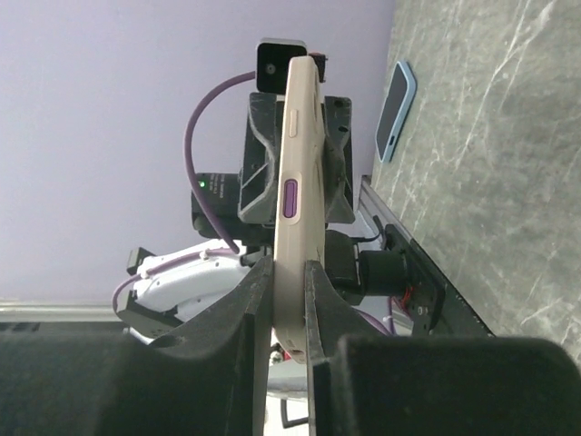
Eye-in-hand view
<question>Does the surface at (549, 353) lie farther from the camera than the surface at (555, 198)? Yes or no?</question>
<answer>No</answer>
<question>The surface at (121, 65) or the surface at (5, 312): which one is farther away from the camera?</question>
<answer>surface at (5, 312)</answer>
<question>How far back from the surface at (334, 215) is the surface at (154, 105) along the optical axis in centimeters? Just the number.</question>
<answer>45.4</answer>
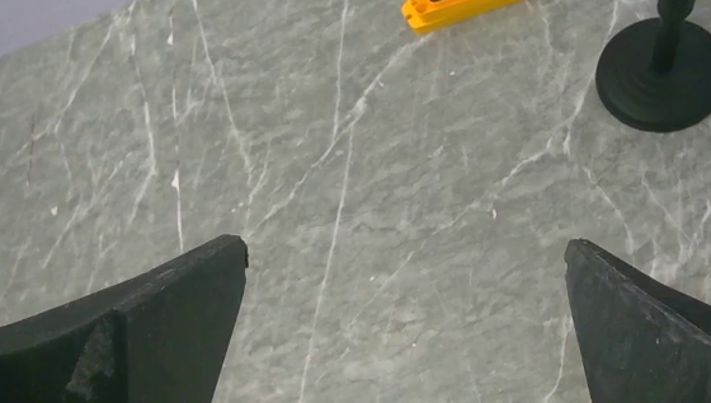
<question>Does the surface at (399, 343) lie farther from the camera than the surface at (5, 120)? Yes or no?</question>
<answer>No</answer>
<question>The surface at (127, 397) or the surface at (556, 22): which one is farther away from the camera?</question>
<answer>surface at (556, 22)</answer>
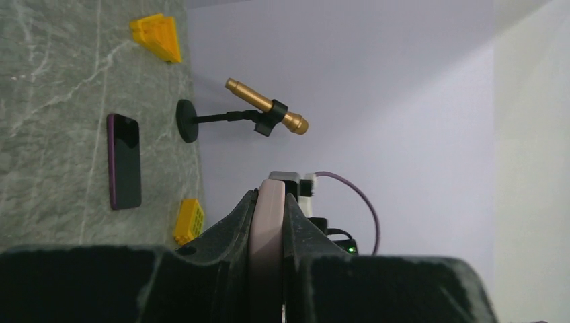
<question>Does the surface at (288, 17) lie farther from the camera than the surface at (214, 244)? Yes or no?</question>
<answer>Yes</answer>
<question>The surface at (431, 101) or the surface at (84, 154): which one is farther away from the camera?</question>
<answer>surface at (431, 101)</answer>
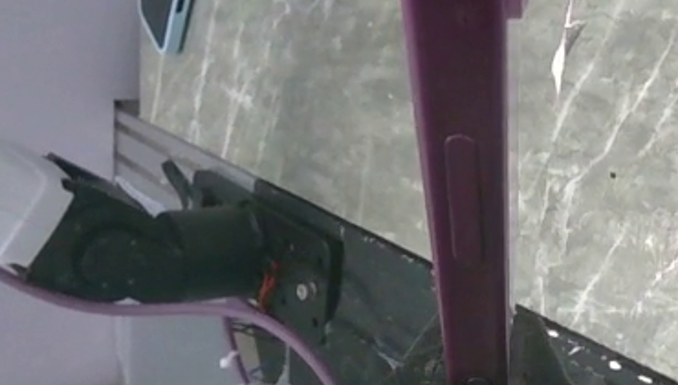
<question>Does the surface at (198, 294) lie farther from the camera than the surface at (222, 77)? Yes or no?</question>
<answer>No</answer>
<question>The surface at (185, 61) or the surface at (74, 321): which one is farther away from the camera?</question>
<answer>surface at (74, 321)</answer>
